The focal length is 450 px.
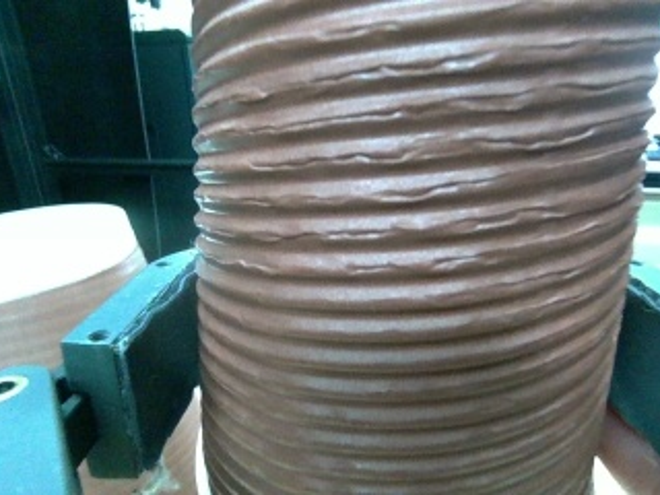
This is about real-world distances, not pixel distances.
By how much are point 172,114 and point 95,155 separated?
261 mm

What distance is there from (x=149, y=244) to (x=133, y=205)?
13.4cm

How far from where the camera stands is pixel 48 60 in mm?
1227

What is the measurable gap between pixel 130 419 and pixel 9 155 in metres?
1.485

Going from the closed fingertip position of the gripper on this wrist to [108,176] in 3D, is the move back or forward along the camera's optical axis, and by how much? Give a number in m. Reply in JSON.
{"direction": "forward", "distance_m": 1.236}

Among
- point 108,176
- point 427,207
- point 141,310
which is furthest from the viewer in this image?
point 108,176

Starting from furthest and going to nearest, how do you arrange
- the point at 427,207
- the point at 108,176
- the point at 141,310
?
the point at 108,176, the point at 141,310, the point at 427,207

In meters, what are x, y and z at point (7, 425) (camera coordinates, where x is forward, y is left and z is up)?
(0.056, 0.038, -0.021)

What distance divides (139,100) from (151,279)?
1558 millimetres

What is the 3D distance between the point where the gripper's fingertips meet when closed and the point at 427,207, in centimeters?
6.2

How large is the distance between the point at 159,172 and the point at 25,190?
0.375 metres

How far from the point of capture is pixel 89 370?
0.065 meters

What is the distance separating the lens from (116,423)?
0.067m

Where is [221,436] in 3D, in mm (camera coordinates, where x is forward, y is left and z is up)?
(69, 16, -29)

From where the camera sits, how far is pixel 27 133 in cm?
122.8

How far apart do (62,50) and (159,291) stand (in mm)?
1464

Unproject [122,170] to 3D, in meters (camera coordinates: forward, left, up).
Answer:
(1.321, 0.593, 0.223)

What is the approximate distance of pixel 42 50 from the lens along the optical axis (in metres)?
1.209

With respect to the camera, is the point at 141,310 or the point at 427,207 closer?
the point at 427,207

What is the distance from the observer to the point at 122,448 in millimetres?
68

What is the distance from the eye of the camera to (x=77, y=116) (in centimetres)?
132.2

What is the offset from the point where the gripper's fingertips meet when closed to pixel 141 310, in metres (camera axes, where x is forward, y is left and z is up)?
(-0.040, 0.045, -0.003)

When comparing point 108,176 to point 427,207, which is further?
point 108,176

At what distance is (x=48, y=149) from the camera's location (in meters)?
1.275

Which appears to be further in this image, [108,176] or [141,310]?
[108,176]

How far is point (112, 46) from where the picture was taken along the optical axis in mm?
1356
